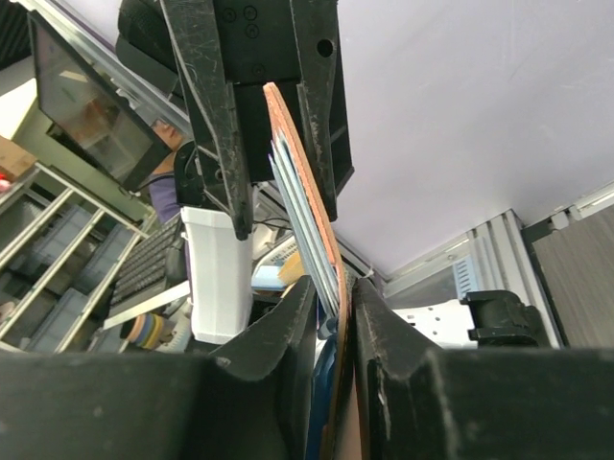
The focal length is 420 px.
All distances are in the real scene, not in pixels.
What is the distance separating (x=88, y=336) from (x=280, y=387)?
3.94m

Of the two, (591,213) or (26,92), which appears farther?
(26,92)

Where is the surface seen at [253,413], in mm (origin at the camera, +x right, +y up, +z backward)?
(-6, -22, -50)

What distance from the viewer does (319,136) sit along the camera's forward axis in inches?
6.49

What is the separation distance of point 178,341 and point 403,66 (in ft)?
10.70

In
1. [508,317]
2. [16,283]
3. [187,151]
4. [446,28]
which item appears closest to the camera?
[187,151]

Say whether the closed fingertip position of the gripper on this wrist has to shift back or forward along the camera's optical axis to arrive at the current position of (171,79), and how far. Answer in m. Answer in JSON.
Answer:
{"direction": "forward", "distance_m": 0.135}

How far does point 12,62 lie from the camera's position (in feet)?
13.90

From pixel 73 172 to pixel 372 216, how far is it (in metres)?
4.00

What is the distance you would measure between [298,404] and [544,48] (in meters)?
0.62

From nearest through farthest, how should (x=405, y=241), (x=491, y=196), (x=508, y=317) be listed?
(x=508, y=317) < (x=491, y=196) < (x=405, y=241)

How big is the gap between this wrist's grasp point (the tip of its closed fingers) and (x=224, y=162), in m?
0.06

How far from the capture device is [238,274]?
0.40 metres

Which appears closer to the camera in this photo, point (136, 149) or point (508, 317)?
point (508, 317)

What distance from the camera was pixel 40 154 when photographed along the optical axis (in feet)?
12.77

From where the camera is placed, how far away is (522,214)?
0.71 metres

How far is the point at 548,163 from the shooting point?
2.103 ft

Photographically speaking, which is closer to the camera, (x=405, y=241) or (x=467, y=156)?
(x=467, y=156)

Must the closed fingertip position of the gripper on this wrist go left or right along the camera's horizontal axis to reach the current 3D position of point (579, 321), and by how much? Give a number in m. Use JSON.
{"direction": "right", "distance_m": 0.338}

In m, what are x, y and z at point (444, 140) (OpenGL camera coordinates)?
(0.219, 0.143, -0.645)

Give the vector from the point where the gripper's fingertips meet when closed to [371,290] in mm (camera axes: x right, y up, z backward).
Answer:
(10, 1, 24)

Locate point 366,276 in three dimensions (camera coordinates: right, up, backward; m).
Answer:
(0.120, -0.093, -0.827)

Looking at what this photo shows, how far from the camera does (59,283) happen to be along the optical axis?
3580 mm

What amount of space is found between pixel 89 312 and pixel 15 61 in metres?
2.65

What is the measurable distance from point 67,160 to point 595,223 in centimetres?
438.7

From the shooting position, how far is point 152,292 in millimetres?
698

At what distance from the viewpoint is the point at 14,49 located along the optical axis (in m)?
4.14
